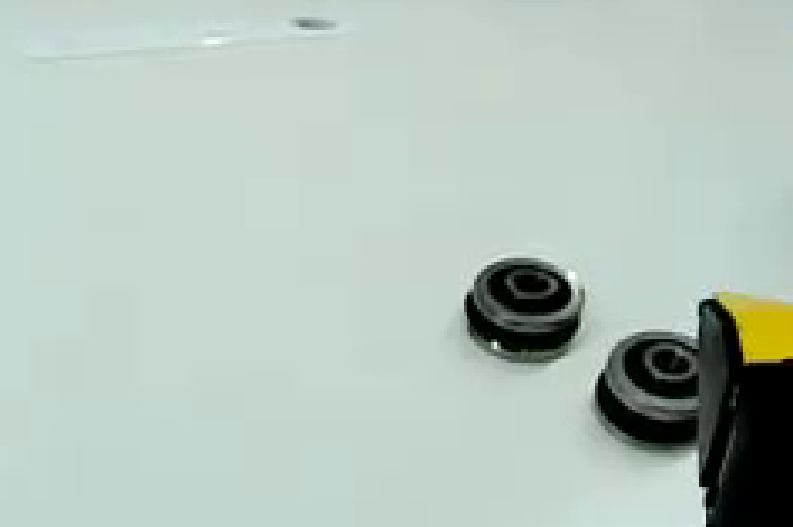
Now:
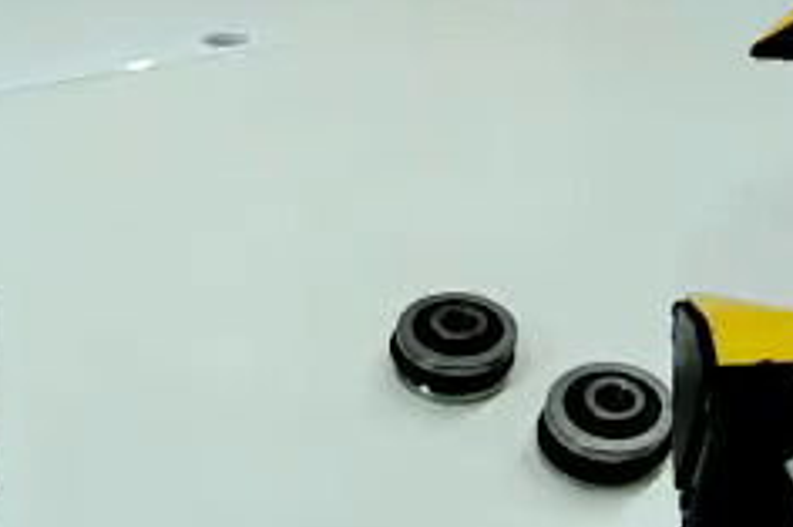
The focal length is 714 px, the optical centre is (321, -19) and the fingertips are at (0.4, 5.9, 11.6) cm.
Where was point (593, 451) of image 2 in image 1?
[650, 409]
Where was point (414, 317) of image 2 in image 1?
[490, 277]
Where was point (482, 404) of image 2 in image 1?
[547, 363]
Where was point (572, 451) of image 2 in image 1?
[631, 409]
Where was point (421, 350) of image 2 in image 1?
[496, 307]
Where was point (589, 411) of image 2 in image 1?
[648, 372]
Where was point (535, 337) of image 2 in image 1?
[599, 303]
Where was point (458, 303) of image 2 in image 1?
[531, 267]
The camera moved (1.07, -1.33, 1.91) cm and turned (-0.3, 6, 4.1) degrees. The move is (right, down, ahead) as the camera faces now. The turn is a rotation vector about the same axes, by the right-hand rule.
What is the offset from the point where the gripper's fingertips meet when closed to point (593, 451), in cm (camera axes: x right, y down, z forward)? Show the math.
In image 1: (650, 409)
Lens distortion: too large to triangulate
Depth by eye ≈ 15.9 cm
Right of the camera ≈ 7.7 cm
Down from the camera ≈ 13.3 cm
From the fingertips = (right, down, depth) − fingertips = (7.7, 13.3, 15.9) − (0.4, 5.9, 11.6) = (7.3, 7.4, 4.3) cm
If I closed now, would that point be between the fingertips? no
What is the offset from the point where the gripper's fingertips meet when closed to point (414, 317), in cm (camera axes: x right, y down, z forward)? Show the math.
In image 1: (490, 277)
Lens distortion: too large to triangulate
Depth by eye ≈ 22.4 cm
Right of the camera ≈ 3.2 cm
Down from the camera ≈ 11.5 cm
From the fingertips = (right, down, depth) − fingertips = (3.2, 11.5, 22.4) − (0.4, 5.9, 11.6) = (2.8, 5.6, 10.8) cm
If I closed now, would that point be between the fingertips? no
